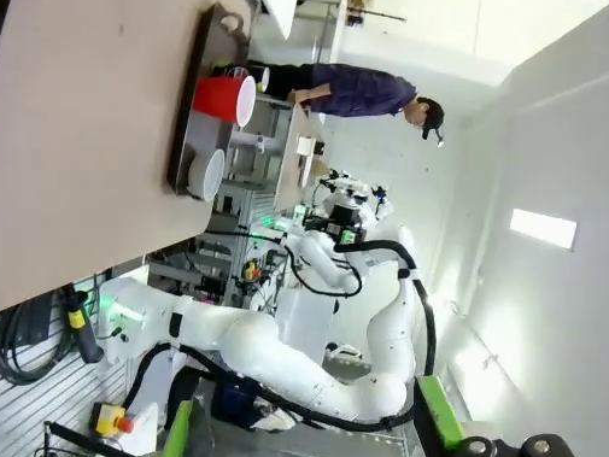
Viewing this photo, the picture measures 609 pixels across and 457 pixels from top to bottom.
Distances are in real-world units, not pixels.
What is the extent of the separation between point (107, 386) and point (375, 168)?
4514 millimetres

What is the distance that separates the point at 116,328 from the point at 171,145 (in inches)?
19.86

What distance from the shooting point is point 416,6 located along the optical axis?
455.0 cm

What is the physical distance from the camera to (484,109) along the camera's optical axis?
4.805 meters

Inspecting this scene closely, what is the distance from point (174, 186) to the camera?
1000 mm

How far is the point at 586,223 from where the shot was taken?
2449 mm

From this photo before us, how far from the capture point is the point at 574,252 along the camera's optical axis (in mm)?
2515

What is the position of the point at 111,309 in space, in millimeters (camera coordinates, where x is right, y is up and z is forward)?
(-509, -213, 1067)

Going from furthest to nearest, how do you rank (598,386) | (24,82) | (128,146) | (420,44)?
1. (420,44)
2. (598,386)
3. (128,146)
4. (24,82)

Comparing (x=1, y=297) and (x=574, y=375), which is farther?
(x=574, y=375)

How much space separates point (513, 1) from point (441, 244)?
3.087 m

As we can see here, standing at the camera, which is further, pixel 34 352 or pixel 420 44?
pixel 420 44

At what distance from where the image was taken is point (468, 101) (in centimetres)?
482.5

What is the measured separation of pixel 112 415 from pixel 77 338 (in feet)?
0.982

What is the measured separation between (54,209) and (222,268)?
108.10 inches

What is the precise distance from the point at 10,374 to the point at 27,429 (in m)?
0.173

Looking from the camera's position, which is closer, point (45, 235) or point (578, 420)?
point (45, 235)

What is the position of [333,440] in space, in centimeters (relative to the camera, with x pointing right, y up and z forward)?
(30.1, -207.2, 393.5)

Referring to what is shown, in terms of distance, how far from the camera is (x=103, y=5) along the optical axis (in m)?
0.513

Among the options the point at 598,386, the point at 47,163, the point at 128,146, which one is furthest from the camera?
the point at 598,386

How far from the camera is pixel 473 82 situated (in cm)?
469.0

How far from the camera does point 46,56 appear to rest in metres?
0.429

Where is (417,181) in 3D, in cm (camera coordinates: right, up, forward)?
(138.3, 57.4, 519.6)
